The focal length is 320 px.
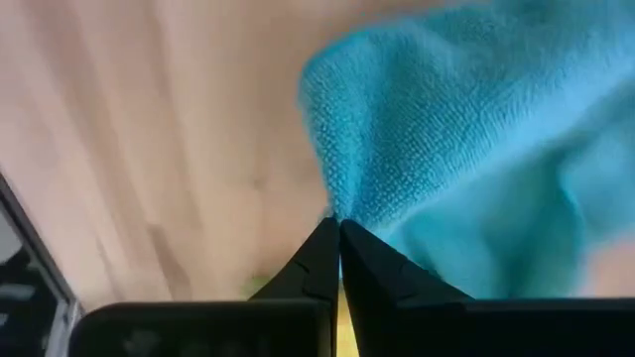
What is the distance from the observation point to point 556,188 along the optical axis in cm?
18.2

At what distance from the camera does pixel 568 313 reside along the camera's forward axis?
35 millimetres

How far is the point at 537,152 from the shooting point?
6.65 inches

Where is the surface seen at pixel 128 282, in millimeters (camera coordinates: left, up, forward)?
(164, -90, 279)

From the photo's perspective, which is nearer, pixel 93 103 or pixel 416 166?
pixel 416 166

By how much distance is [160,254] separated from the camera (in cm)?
25.5

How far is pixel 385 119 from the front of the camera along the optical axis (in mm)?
146

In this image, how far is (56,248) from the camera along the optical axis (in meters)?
0.26

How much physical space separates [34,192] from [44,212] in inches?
0.75

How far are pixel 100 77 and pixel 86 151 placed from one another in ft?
0.18

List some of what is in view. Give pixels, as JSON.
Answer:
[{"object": "teal towel", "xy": [345, 203]}]

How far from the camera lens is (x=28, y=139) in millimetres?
205

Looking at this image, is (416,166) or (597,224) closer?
(416,166)

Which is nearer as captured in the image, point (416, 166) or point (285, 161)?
point (416, 166)

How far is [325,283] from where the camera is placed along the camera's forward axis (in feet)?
0.21

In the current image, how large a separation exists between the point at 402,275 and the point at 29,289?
379 millimetres

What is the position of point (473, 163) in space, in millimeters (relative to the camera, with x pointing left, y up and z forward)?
(-72, 7, 148)

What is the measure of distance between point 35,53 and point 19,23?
0.01 meters
